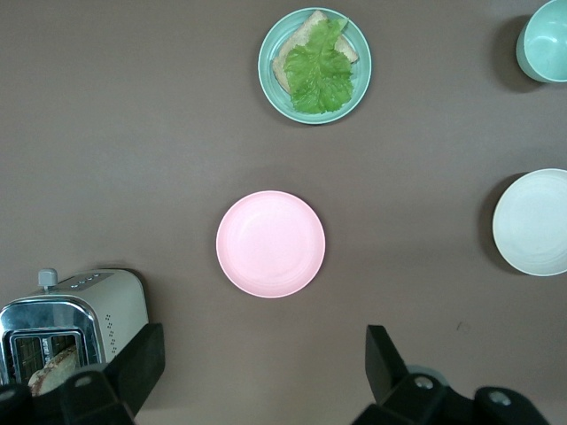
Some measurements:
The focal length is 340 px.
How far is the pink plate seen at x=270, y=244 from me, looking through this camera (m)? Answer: 0.641 m
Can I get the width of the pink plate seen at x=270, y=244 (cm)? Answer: 19.9 cm
